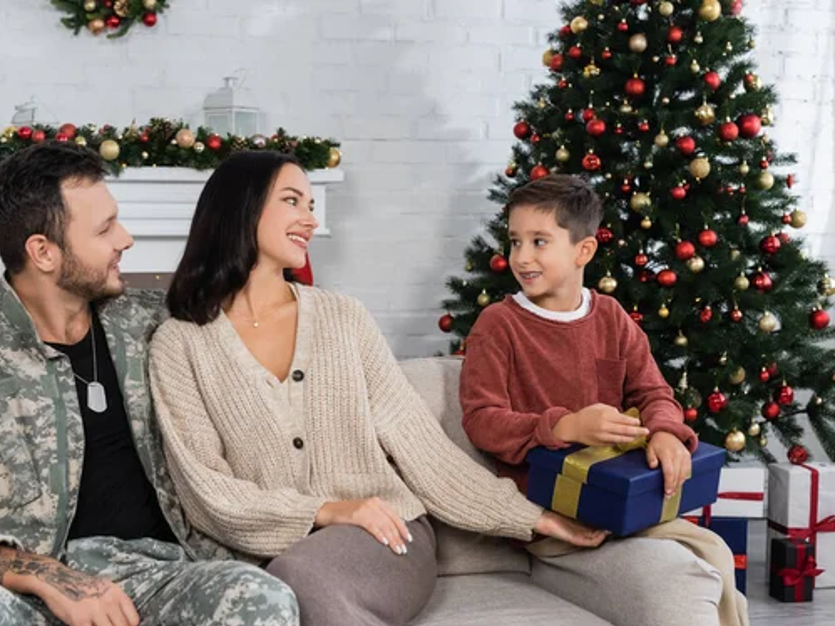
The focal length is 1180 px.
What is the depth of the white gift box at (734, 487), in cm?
339.8
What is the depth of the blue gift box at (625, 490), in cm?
209.0
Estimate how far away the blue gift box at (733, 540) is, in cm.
335.2
